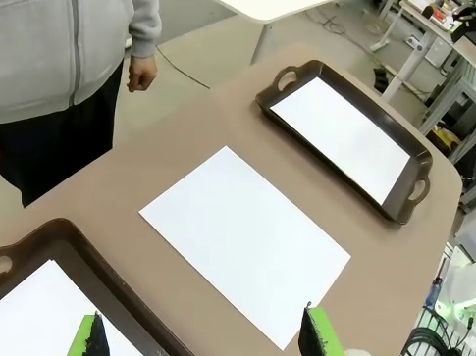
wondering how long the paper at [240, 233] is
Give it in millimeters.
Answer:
295 mm
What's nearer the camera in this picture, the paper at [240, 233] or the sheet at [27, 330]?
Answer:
The sheet
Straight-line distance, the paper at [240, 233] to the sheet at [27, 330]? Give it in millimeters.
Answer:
343 mm
